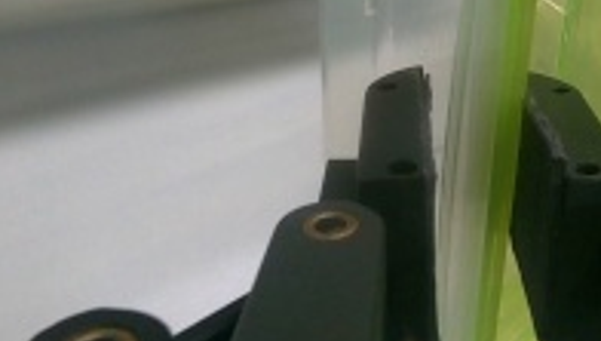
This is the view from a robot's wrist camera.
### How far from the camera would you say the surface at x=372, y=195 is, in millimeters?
82 mm

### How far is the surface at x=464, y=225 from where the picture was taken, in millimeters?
102 mm

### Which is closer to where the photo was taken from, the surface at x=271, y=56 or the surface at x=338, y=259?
The surface at x=338, y=259

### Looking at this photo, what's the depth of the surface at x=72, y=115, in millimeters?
280 mm

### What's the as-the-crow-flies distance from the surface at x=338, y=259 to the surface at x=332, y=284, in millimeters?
4 mm

